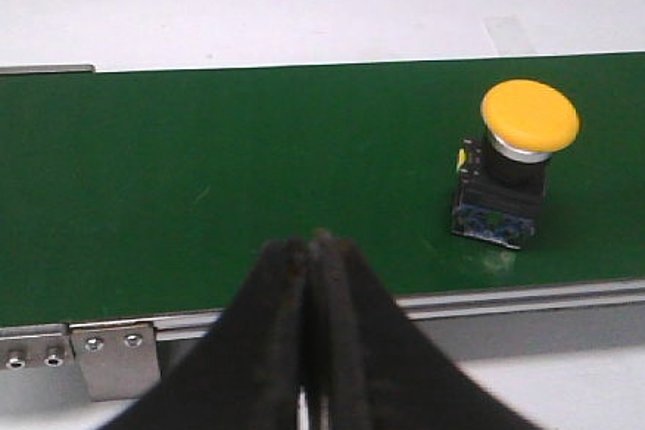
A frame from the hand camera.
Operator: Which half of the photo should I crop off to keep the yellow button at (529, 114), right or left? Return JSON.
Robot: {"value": "left"}
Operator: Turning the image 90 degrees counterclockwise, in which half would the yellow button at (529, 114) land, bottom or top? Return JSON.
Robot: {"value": "top"}
